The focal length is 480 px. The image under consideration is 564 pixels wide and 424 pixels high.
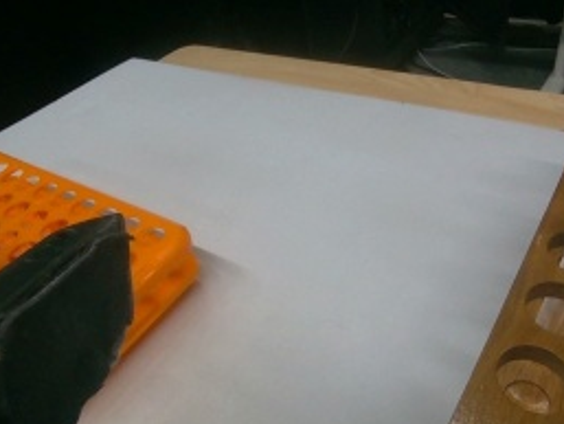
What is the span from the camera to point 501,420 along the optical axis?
0.441 ft

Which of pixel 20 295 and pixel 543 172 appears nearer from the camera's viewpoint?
pixel 20 295

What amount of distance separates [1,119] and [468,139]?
1016mm

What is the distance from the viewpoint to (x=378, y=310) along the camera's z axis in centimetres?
27.5

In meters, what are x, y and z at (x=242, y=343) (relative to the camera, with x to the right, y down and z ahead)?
(-0.022, 0.075, 0.276)

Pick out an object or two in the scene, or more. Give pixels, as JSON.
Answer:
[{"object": "wooden test tube rack", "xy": [549, 381]}]

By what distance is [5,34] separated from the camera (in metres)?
1.026

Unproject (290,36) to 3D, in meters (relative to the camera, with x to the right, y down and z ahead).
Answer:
(0.033, -0.614, 1.659)

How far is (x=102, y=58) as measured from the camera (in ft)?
4.157

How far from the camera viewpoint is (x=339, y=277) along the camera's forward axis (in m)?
0.299

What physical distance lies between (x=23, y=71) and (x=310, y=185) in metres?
0.960

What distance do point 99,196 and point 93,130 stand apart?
217mm

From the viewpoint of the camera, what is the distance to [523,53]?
5.945 feet

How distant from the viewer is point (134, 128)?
503 millimetres

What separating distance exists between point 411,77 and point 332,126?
0.150 meters

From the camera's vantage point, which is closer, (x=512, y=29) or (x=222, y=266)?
(x=222, y=266)

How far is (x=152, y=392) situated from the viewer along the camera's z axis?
26.4cm

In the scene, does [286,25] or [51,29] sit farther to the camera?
[286,25]
